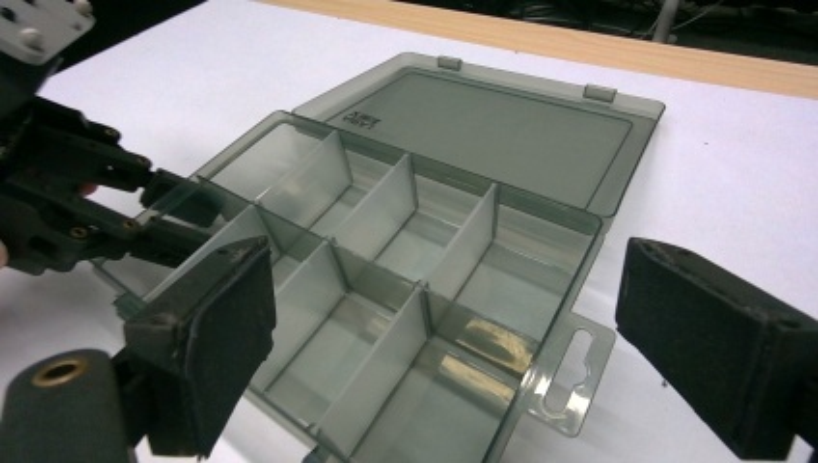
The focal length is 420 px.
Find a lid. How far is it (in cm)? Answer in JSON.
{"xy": [548, 136], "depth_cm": 27.0}
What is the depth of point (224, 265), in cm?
7.7
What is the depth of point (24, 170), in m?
0.174
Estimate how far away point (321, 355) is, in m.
0.189
